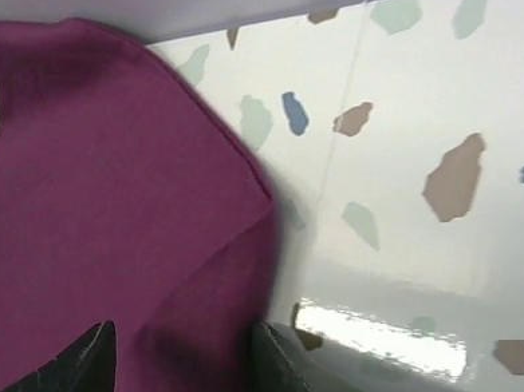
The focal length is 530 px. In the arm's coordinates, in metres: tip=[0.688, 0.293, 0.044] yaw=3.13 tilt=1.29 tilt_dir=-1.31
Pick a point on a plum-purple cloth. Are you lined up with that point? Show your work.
Plum-purple cloth: pixel (115, 205)
Spot straight below the gripper: (209, 341)
Gap right in the image ~ -0.049 m
Gap up in the image ~ 0.059 m
Image right, in the arm's axes = (cos(yaw), sin(yaw)) = (cos(3.13), sin(3.13)) = (-1.000, 0.012)
Image up, in the arm's axes = (-sin(yaw), cos(yaw)) = (-0.012, -1.000)
Move = gap right * image right + gap up * image up = -0.049 * (-1.000, 0.012) + 0.059 * (-0.012, -1.000) = (0.048, -0.060) m
Goal = tip + move = (0.688, 0.293) + (0.048, -0.060) = (0.736, 0.233) m
Length of the move = sqrt(0.048**2 + (-0.060)**2) = 0.077 m
Lined up (within 0.02 m)? 0.077 >= 0.02, so no
